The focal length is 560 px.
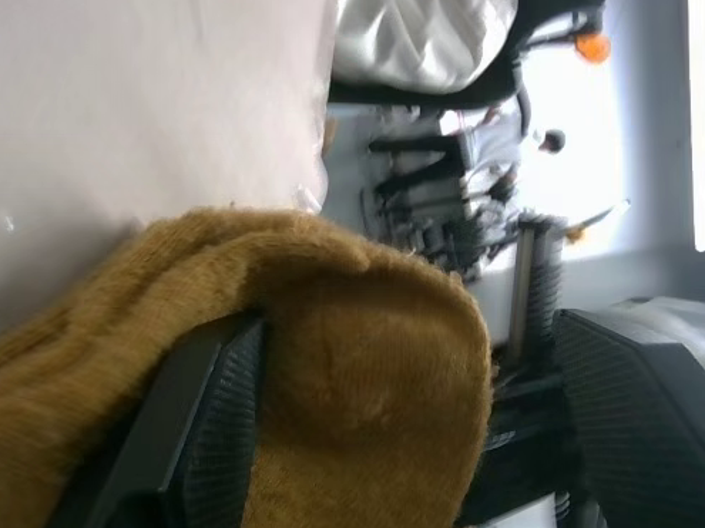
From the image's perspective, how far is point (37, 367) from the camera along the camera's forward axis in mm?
67

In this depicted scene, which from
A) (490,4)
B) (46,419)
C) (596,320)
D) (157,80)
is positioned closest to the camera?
(46,419)

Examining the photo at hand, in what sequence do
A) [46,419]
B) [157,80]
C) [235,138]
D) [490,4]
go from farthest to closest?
[490,4] → [235,138] → [157,80] → [46,419]

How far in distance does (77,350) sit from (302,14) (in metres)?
0.24

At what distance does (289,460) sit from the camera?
10.5 cm

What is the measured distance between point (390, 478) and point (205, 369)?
0.05m

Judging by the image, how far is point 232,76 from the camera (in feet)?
0.58

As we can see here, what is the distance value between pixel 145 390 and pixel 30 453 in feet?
0.05

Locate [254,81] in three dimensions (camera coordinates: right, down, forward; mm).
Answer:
(-34, -63, 197)

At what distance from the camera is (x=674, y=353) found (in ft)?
0.24

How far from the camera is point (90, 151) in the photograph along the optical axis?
10.2 centimetres

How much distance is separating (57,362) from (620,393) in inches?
2.90

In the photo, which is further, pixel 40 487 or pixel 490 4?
pixel 490 4

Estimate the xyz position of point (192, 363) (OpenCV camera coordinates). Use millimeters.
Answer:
(-21, 14, 75)

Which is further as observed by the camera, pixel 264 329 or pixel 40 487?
pixel 264 329

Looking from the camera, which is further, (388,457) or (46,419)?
(388,457)

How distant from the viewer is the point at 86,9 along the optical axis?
11.0 cm

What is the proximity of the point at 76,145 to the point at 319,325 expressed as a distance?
5.3 centimetres

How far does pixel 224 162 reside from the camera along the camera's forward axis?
16.2 cm

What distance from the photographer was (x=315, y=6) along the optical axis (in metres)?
0.29

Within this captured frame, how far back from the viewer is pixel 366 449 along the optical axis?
0.350 feet

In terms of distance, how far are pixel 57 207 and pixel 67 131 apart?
0.051ft

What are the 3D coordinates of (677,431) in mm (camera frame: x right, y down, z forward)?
(38, 20, 64)
